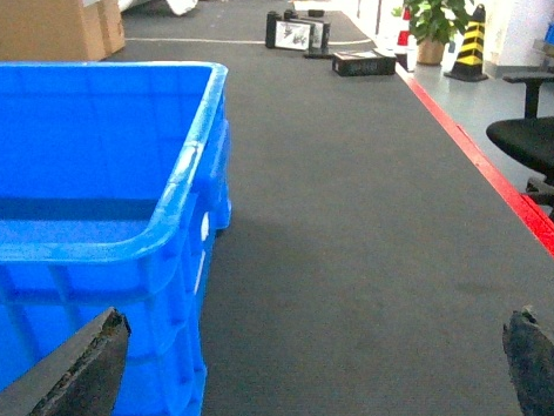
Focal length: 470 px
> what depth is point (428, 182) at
It's 653 mm away.
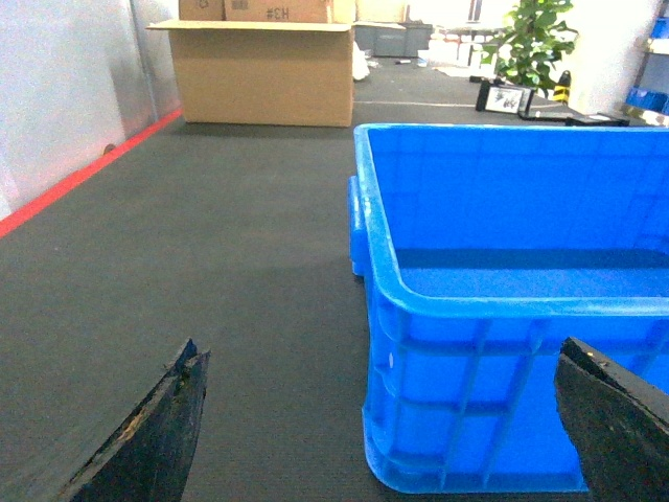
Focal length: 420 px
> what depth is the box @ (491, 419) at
It's 247 mm away.
